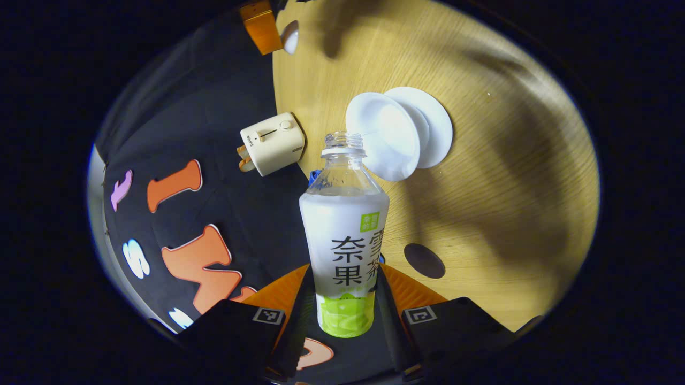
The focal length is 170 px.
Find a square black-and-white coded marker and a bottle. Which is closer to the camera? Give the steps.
Square black-and-white coded marker: pixel (419, 314), depth ≈ 5.7 cm
Bottle: pixel (343, 201), depth ≈ 8.6 cm
Comparison: 5.7 < 8.6
Closer to the camera: square black-and-white coded marker
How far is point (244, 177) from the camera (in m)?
0.543
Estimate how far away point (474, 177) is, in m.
0.101
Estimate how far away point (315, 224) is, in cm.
9.3
